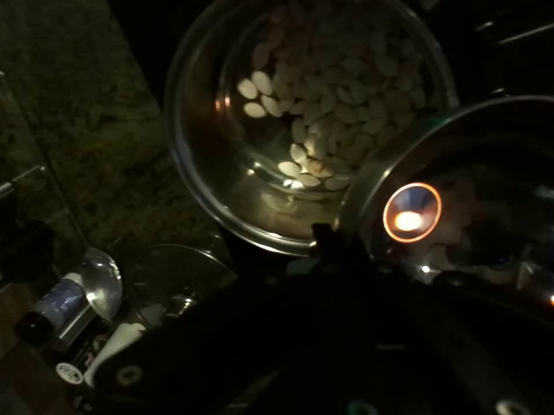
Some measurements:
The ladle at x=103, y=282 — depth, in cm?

57.2 cm

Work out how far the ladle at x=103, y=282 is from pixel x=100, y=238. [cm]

6.4 cm

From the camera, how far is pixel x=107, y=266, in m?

0.568 m

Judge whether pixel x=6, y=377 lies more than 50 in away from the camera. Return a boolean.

false

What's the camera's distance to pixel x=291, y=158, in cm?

37.0 cm

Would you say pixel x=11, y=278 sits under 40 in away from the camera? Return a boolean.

true

